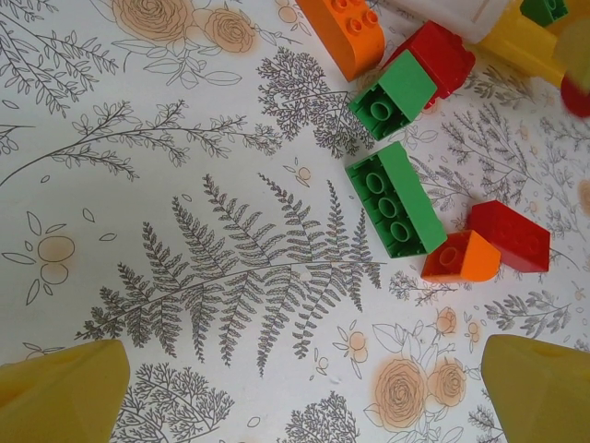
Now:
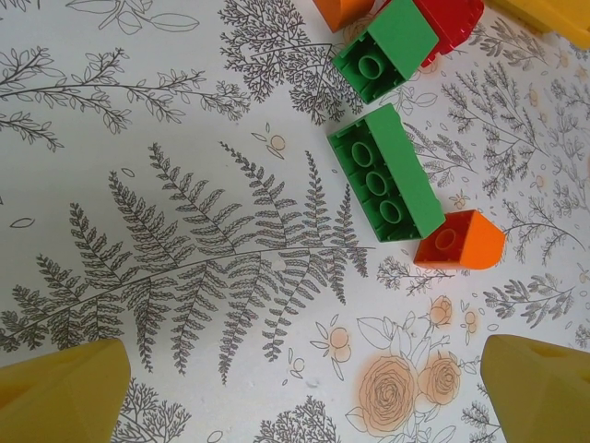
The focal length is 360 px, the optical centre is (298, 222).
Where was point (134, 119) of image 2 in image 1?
[191, 155]
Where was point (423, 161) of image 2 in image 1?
[427, 188]
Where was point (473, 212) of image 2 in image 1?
[471, 232]
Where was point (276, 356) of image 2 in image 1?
[304, 354]
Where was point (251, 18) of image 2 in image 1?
[282, 73]
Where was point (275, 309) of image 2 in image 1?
[303, 314]
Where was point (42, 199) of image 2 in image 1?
[123, 219]
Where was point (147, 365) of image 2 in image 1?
[200, 357]
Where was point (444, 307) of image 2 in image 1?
[449, 318]
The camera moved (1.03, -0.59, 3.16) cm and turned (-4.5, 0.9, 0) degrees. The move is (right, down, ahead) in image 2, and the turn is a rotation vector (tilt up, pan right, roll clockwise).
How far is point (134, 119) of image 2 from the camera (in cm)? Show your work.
In image 1: (191, 155)
Lens distortion: small
Corrected for the turn = (191, 155) rotated by (4.5, -0.9, 0) degrees = (183, 125)
Disparity in x = 183 − 134 = 49 px
Pixels from centre = 183 − 298 = -115 px
Depth = (focal length × move right − pixels from centre × move ahead) ÷ disparity = (360 × 1.03 − (-115) × 3.16) ÷ 49 = (370.8 − (-363.4)) ÷ 49 = 734.2 ÷ 49 = 15.0 cm
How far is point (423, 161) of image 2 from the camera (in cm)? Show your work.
In image 1: (427, 188)
Lens distortion: small
Corrected for the turn = (427, 188) rotated by (4.5, -0.9, 0) degrees = (422, 159)
Disparity in y = 159 − 161 = -2 px, too small to triangulate
Estimated depth ≈ 21.7 cm
